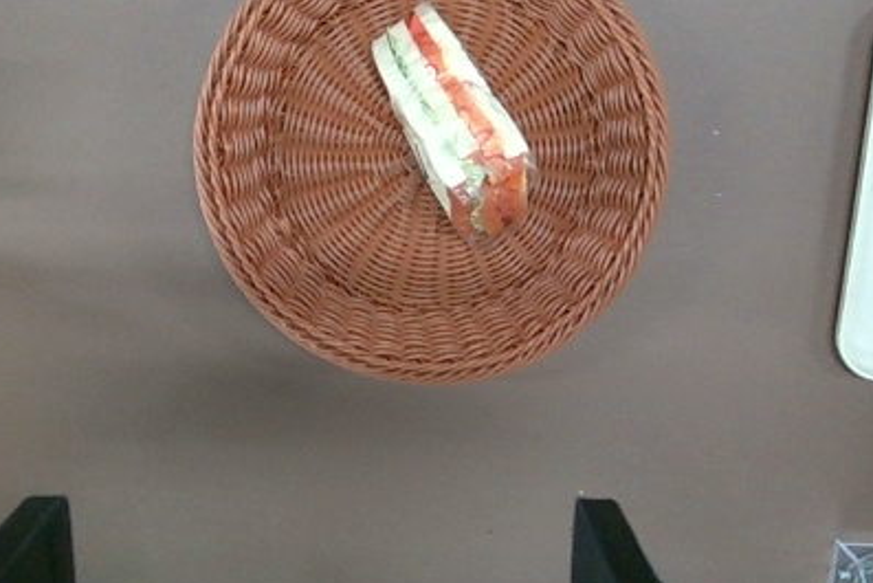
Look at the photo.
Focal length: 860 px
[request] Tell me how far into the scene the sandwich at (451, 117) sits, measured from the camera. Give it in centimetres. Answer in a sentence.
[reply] The sandwich at (451, 117) sits about 47 centimeters away.
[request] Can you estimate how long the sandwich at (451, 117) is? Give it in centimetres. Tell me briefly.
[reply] Approximately 14 centimeters.
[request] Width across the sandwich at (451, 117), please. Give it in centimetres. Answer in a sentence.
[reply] My estimate is 5 centimeters.
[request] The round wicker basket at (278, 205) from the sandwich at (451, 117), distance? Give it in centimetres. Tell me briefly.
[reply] About 16 centimeters, straight-line.
